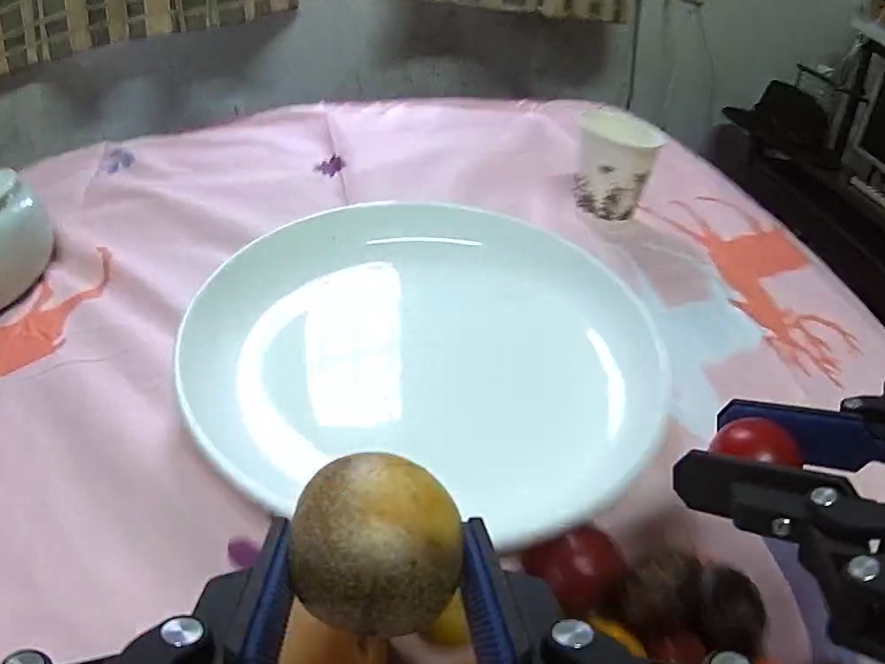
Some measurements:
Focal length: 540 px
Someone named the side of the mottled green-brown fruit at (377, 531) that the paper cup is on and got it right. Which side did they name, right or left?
right
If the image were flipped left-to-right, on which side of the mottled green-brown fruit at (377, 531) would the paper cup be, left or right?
left
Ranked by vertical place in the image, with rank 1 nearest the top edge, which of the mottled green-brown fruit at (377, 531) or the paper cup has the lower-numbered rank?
the paper cup
